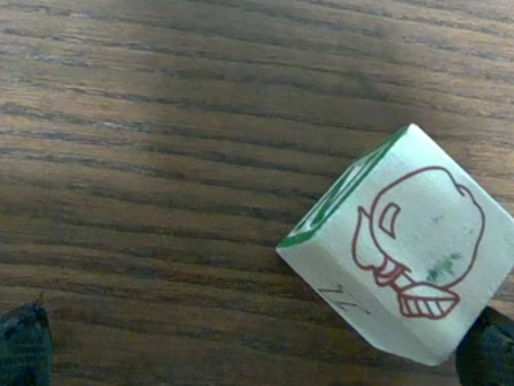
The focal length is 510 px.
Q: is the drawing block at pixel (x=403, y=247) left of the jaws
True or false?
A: False.
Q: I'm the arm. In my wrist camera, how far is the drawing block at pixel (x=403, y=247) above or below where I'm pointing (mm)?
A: 20 up
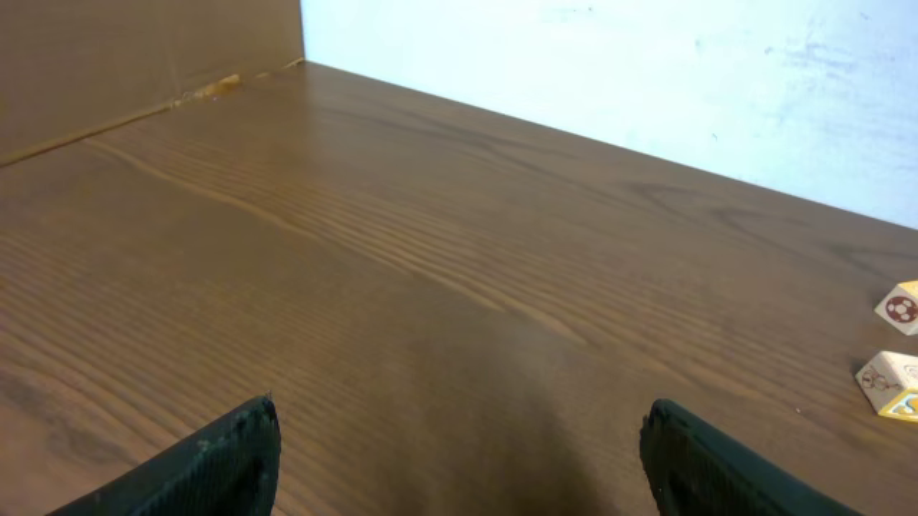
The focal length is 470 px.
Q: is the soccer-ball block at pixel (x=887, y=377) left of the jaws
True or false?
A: False.
